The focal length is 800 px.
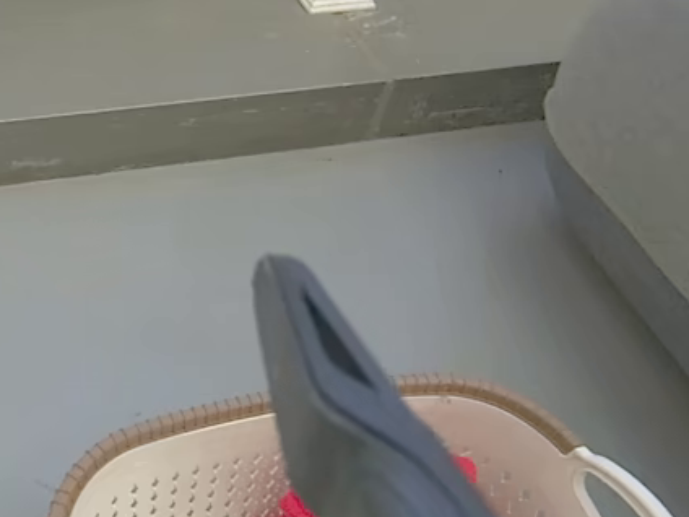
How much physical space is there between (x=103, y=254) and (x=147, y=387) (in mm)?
135

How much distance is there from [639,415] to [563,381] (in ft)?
0.18

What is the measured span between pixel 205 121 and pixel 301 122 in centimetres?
9.7

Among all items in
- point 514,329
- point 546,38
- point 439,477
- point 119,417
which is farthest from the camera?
point 546,38

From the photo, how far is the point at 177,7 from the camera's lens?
80.5 centimetres

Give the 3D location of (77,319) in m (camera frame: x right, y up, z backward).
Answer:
(-0.204, -0.049, -0.602)

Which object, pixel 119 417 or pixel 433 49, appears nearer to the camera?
pixel 119 417

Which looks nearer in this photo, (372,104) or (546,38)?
(372,104)

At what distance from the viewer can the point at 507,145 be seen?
2.901ft

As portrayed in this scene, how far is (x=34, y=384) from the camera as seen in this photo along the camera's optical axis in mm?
554

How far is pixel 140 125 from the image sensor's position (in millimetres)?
697

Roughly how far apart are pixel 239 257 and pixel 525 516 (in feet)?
0.98

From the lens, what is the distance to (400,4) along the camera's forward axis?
889mm

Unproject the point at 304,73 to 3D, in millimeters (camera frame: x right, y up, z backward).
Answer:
(-36, 174, -768)

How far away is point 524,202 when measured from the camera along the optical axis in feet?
2.72

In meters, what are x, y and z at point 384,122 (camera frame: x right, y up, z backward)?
(0.036, 0.134, -0.825)

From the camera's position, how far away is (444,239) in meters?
0.77

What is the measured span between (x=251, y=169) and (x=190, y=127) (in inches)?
3.01

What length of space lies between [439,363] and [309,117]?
260 mm

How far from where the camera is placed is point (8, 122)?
0.63 m

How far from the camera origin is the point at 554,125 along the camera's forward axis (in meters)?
0.72

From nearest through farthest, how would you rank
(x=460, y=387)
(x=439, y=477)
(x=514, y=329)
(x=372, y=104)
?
1. (x=439, y=477)
2. (x=460, y=387)
3. (x=514, y=329)
4. (x=372, y=104)

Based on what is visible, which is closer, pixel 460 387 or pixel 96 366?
pixel 460 387
